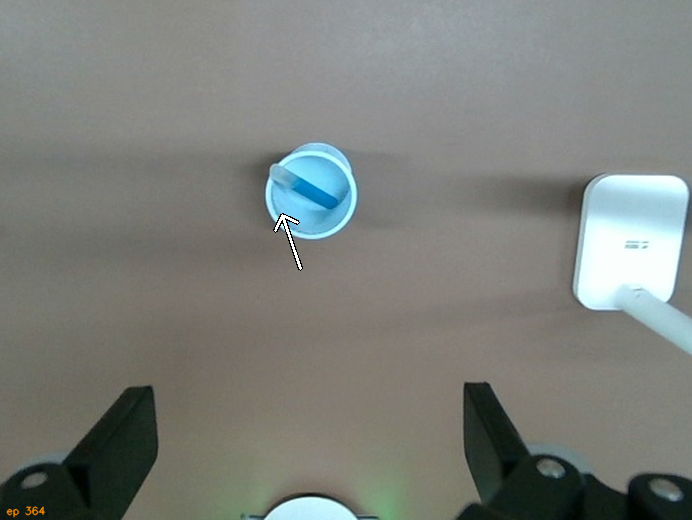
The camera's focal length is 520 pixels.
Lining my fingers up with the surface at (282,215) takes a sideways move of 5.0 cm to the left.
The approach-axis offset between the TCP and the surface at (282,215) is 38.2 cm.
